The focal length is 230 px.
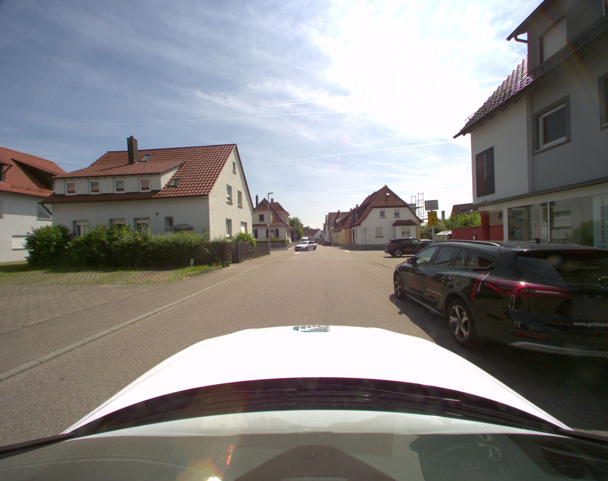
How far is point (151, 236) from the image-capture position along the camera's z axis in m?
12.5

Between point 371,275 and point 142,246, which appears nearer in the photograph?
point 371,275

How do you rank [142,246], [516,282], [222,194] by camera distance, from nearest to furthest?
1. [516,282]
2. [142,246]
3. [222,194]

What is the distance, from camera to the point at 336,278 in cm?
912

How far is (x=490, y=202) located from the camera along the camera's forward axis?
388 inches

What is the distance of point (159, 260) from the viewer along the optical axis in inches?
495

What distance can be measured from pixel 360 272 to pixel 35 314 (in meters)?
10.1

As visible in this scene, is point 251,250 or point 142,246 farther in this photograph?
point 251,250

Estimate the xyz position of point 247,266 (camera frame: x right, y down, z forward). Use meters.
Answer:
(-3.55, 1.57, 13.21)

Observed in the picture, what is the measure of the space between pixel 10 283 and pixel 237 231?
12.5m

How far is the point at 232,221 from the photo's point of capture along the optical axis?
60.9 feet

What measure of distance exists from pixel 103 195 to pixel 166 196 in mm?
4672

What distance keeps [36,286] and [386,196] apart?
3463cm

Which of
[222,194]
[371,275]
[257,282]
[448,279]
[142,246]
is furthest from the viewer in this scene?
[222,194]

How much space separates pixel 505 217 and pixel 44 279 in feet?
64.1

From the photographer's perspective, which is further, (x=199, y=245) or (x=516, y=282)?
(x=199, y=245)

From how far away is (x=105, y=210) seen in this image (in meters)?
15.3

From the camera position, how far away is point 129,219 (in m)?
15.2

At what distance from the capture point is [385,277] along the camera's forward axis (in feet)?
30.5

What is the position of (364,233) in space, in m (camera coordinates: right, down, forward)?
(8.28, -0.80, 33.48)

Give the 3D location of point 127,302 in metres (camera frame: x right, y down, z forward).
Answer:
(-4.49, 1.56, 5.66)

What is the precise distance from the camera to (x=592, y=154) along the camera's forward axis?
21.7ft

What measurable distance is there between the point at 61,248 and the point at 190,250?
7.91 meters
